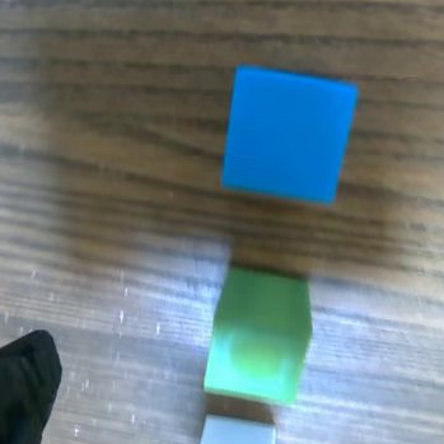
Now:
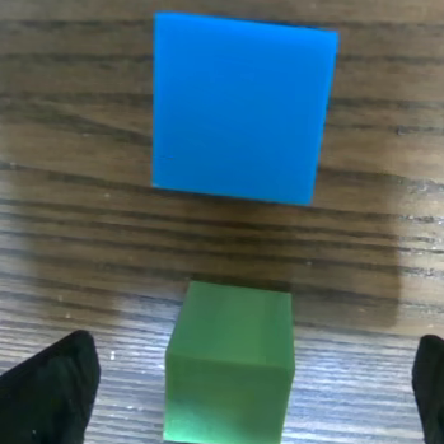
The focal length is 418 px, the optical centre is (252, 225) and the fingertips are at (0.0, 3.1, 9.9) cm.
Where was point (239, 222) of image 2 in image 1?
[272, 221]
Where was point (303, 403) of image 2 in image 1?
[312, 378]
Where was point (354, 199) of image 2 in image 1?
[363, 207]
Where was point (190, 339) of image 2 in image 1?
[232, 315]
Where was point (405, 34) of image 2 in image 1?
[405, 87]
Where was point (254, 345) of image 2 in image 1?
[281, 322]
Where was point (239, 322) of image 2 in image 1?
[269, 304]
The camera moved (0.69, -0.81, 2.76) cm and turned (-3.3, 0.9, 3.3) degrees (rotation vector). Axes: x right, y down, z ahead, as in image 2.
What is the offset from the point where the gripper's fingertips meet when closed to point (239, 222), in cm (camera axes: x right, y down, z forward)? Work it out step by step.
Same point in image 1: (272, 221)
Lens distortion: small
Without the rotation = (272, 221) rotated by (3.3, -0.9, -3.3) degrees = (265, 196)
Shift in x = 265 - 239 = 26 px
Pixels from centre = 265 - 252 = 13 px
Depth = (focal length * move right - pixels from centre * move ahead) / shift = (418 * 0.69 - 13 * 2.76) / 26 = (288.42 - 35.88) / 26 = 252.54 / 26 = 9.7 cm
Right of the camera = (x - centre x) * depth / focal length = (239 - 252) * 9.7 / 418 = -0.3 cm
Down from the camera = (y - centre y) * depth / focal length = (222 - 225) * 9.7 / 418 = -0.1 cm
Offset = (right, down, depth) - fingertips = (-0.3, -0.1, 9.7) - (0.0, 3.1, 9.9) = (-0.3, -3.2, -0.2) cm
Between the fingers? no
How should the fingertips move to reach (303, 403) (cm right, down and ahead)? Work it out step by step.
Same point in image 1: (312, 378)
Lens distortion: small
Without the rotation = (312, 378) rotated by (3.3, -0.9, -3.3) degrees = (312, 348)
Shift in y = 348 - 403 = -55 px
Pixels from centre = 348 - 225 = 123 px
Depth = (focal length * move down - pixels from centre * move ahead) / shift = (418 * (-0.81) - 123 * 2.76) / (-55) = (-338.58 - 339.48) / (-55) = -678.06 / (-55) = 12.3 cm
Right of the camera = (x - centre x) * depth / focal length = (303 - 252) * 12.3 / 418 = 1.5 cm
Down from the camera = (y - centre y) * depth / focal length = (403 - 225) * 12.3 / 418 = 5.2 cm
Offset = (right, down, depth) - fingertips = (1.5, 5.2, 12.3) - (0.0, 3.1, 9.9) = (1.5, 2.1, 2.4) cm
Between the fingers? no
